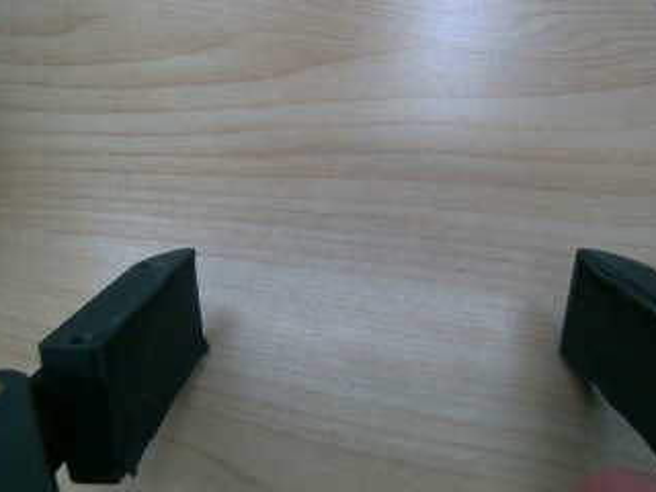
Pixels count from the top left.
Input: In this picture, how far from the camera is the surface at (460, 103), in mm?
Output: 137mm.
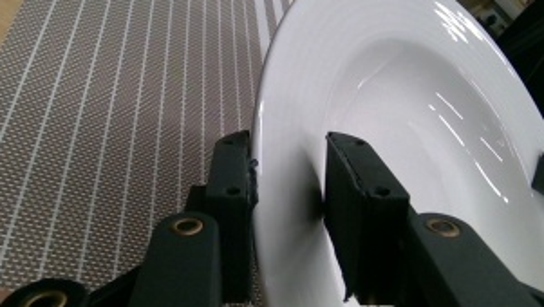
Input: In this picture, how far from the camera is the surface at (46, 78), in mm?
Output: 169mm.
